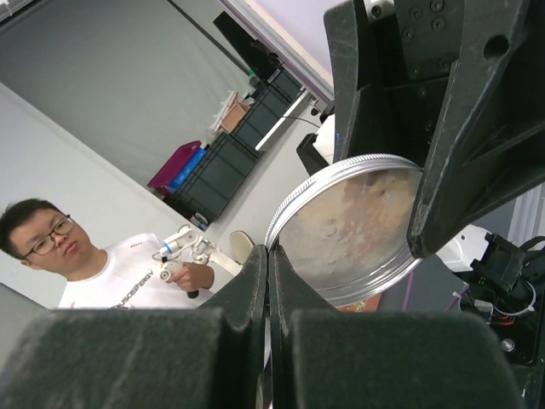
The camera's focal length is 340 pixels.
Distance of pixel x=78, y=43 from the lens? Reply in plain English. 2.41 m or so.
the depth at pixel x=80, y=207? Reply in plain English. I'd say 2.06 m.
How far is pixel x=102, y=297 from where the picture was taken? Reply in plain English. That's 0.96 m.
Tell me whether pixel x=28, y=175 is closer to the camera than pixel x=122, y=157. yes
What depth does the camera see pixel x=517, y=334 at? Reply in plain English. Roughly 0.51 m from the viewpoint.
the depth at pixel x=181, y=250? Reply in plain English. Somewhere near 1.06 m.
